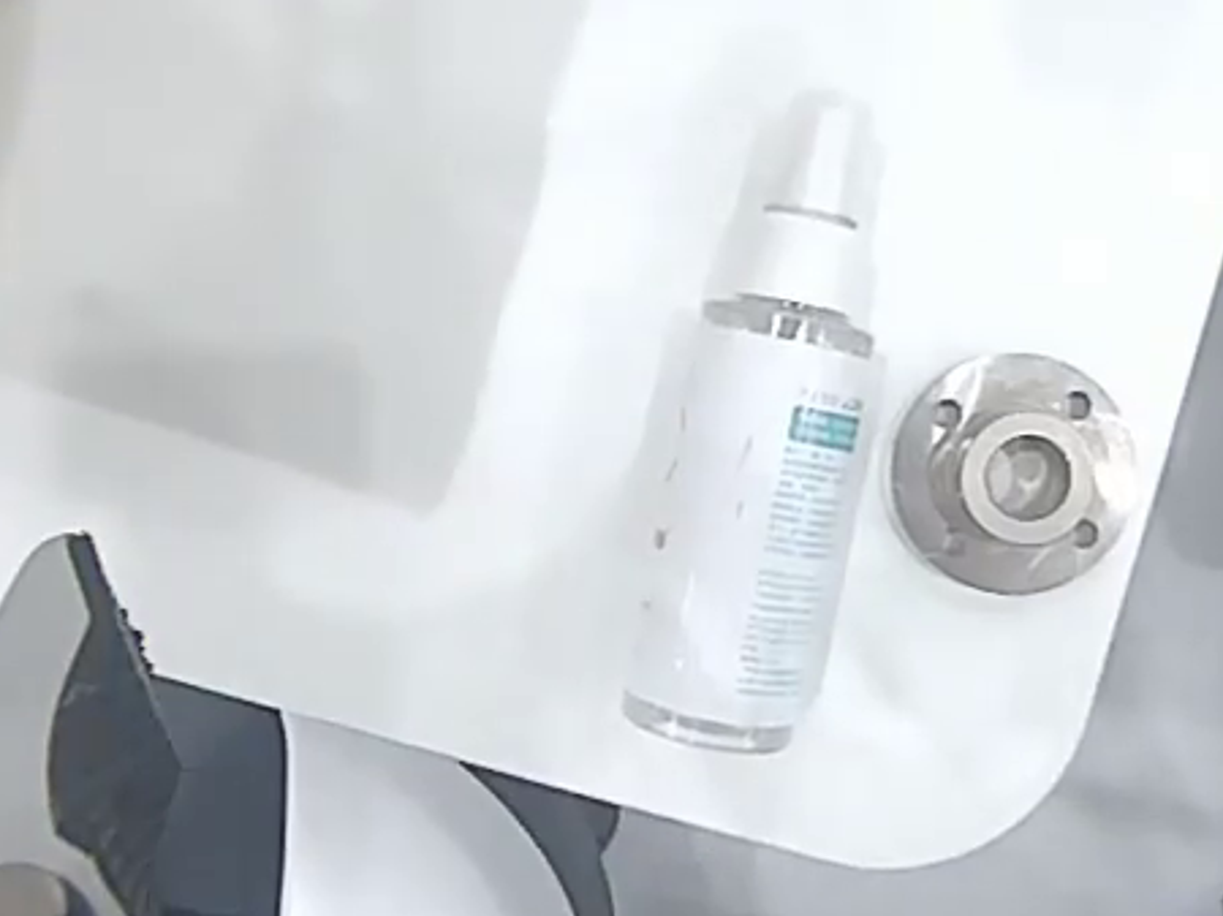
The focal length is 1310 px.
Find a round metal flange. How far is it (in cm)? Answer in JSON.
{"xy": [1017, 468], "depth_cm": 30.8}
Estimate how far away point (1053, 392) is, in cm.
30.5
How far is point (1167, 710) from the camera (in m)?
0.960
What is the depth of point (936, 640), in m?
0.315
